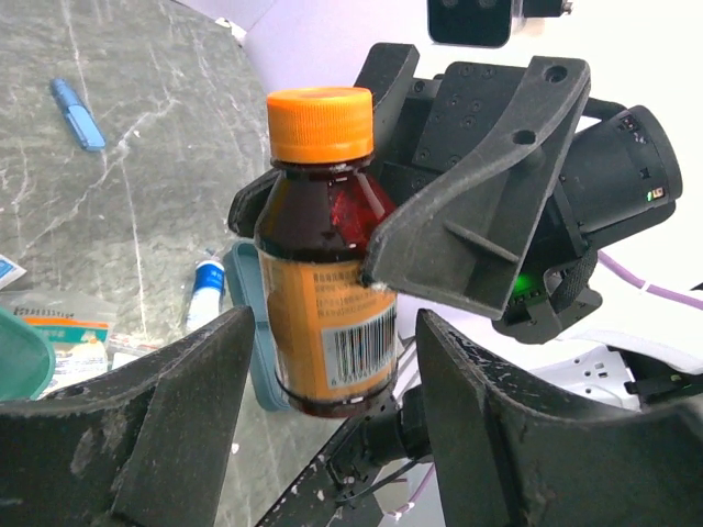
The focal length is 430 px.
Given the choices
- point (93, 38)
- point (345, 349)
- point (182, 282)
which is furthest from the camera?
point (93, 38)

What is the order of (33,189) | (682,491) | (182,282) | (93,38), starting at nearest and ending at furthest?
1. (682,491)
2. (33,189)
3. (182,282)
4. (93,38)

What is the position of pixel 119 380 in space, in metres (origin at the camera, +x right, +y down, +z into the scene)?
(-0.045, 0.022, 0.084)

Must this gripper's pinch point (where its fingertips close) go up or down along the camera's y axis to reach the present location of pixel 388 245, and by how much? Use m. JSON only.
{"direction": "up", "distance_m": 0.024}

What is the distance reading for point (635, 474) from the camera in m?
0.042

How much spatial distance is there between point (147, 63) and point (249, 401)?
0.481 metres

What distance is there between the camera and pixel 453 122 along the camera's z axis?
0.184 meters

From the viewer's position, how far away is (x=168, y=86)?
0.608 meters

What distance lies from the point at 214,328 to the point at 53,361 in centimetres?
17.6

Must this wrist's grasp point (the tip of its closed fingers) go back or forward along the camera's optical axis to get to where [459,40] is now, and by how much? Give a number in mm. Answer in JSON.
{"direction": "forward", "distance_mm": 53}

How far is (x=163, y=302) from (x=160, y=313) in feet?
0.044

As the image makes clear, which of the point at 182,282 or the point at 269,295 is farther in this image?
the point at 182,282

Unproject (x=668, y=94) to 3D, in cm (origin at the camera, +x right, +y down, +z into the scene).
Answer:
(43.5, -23.5, 58.2)

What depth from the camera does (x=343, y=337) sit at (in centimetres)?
12.3

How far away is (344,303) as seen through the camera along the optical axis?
118 millimetres

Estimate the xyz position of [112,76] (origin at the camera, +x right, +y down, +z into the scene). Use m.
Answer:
(-0.297, -0.238, 0.532)

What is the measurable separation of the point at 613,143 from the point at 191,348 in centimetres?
22.4

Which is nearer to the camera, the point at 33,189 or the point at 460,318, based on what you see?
the point at 33,189

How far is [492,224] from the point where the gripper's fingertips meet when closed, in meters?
0.065

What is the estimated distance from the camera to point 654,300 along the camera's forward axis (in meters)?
0.335

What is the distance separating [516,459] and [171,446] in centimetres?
6.5

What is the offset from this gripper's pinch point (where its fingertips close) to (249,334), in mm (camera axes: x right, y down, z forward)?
(-37, 5, 3)

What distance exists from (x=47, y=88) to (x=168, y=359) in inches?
19.67

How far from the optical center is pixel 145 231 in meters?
0.470

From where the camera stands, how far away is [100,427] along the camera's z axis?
0.201ft

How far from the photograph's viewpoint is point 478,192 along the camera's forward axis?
0.144 m

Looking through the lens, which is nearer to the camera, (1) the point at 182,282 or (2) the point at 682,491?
(2) the point at 682,491
